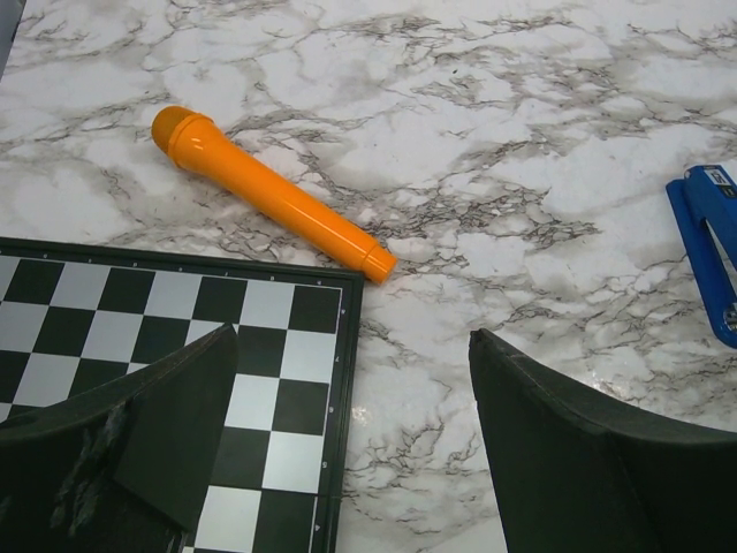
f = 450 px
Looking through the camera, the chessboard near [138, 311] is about 32.9 centimetres away.
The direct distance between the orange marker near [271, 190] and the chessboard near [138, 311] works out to 13.4 centimetres.
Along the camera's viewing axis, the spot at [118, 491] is 8.0 centimetres out.
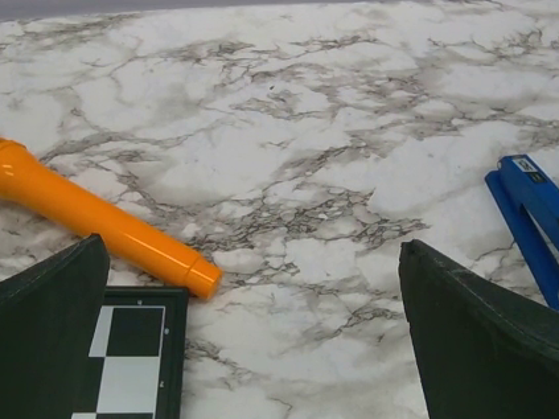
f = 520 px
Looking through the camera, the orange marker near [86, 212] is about 39.1 centimetres away.
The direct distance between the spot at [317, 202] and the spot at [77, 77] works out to 28.1 centimetres.
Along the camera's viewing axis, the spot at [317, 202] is 45.1 centimetres out.
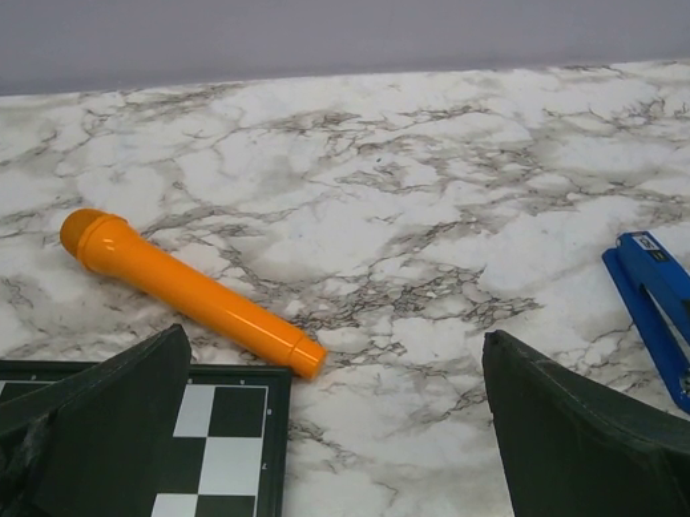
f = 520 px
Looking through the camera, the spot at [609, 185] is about 50.8 centimetres away.
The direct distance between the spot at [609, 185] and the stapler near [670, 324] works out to 16.8 centimetres.
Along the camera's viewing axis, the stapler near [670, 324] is 39.4 centimetres out.
